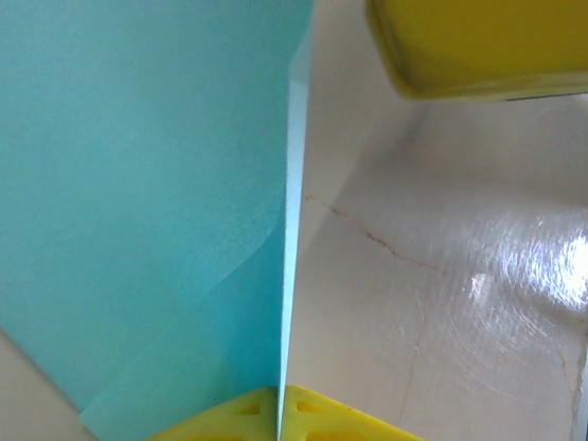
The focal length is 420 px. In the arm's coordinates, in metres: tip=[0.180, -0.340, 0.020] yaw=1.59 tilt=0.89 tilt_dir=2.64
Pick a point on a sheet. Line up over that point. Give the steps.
Sheet: at (123, 180)
Going straight down, the gripper lands at: (261, 407)
Gap right in the picture ≈ -0.037 m
Gap up in the picture ≈ 0.050 m
Picture right, in the arm's axes = (cos(yaw), sin(yaw)) = (cos(1.59), sin(1.59)) = (-0.019, 1.000)
Picture up, in the arm's axes = (-sin(yaw), cos(yaw)) = (-1.000, -0.019)
Move = gap right × picture right + gap up × picture up = -0.037 × (-0.019, 1.000) + 0.050 × (-1.000, -0.019) = (-0.049, -0.038) m
Target = tip + move = (0.180, -0.340) + (-0.049, -0.038) = (0.131, -0.378) m
Length of the move = √((-0.049)² + (-0.038)²) = 0.062 m
Lined up before moving (within 0.02 m)? 0.062 ≥ 0.02, so no
